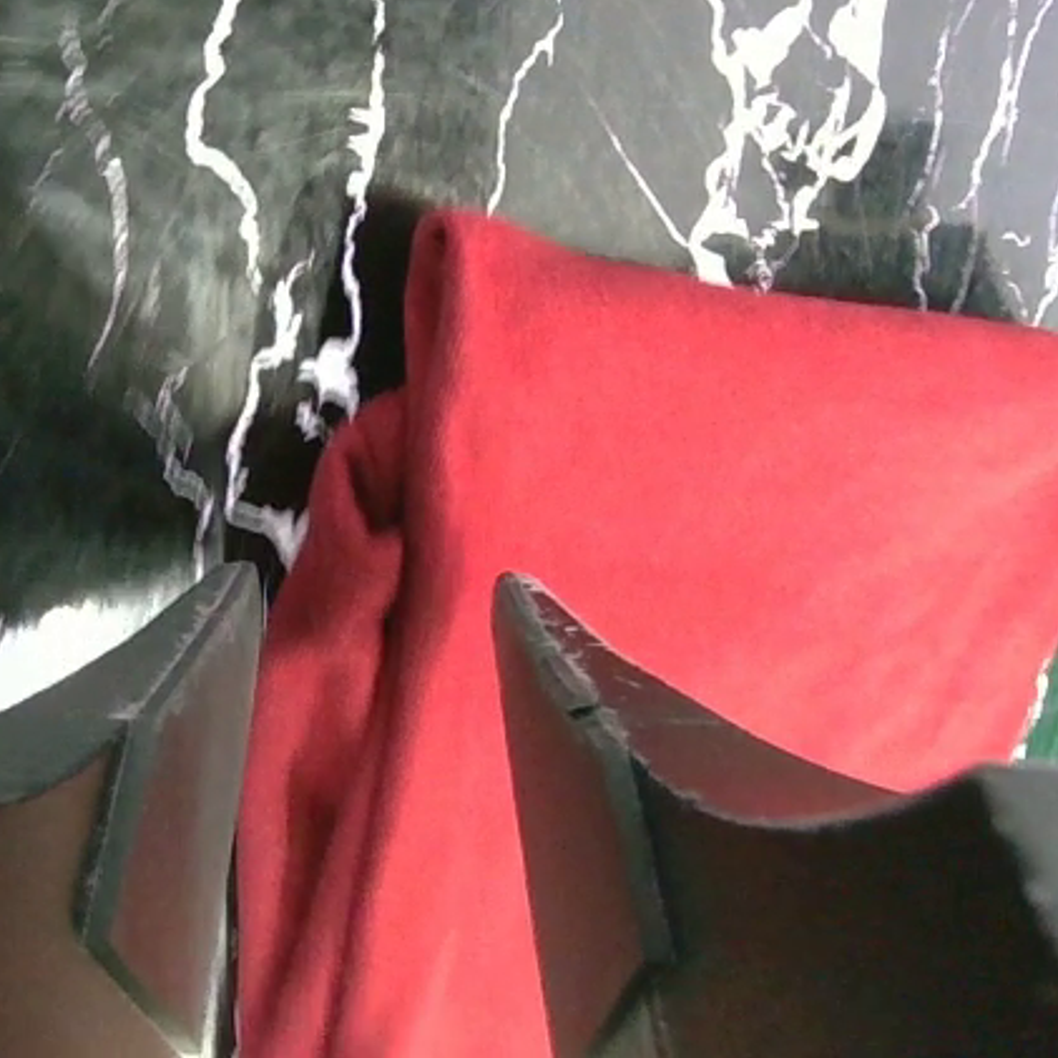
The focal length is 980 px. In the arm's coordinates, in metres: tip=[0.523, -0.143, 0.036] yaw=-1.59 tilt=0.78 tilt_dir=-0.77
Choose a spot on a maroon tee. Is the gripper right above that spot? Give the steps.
Maroon tee: pixel (712, 508)
Going straight down, the gripper lands at: (371, 590)
Offset right in the image ≈ 0.077 m
Offset up in the image ≈ -0.002 m
Image right, in the arm's axes = (cos(yaw), sin(yaw)) = (cos(-1.59), sin(-1.59)) = (-0.019, -1.000)
Image up, in the arm's axes = (-sin(yaw), cos(yaw)) = (1.000, -0.019)
Move = offset right · image right + offset up · image up = 0.077 · (-0.019, -1.000) + (-0.002) · (1.000, -0.019) = (-0.003, -0.077) m
Target = tip + move = (0.523, -0.143) + (-0.003, -0.077) = (0.520, -0.220) m
Distance to move = √((-0.003)² + (-0.077)²) = 0.077 m
Lined up (within 0.02 m)? 0.077 ≥ 0.02, so no
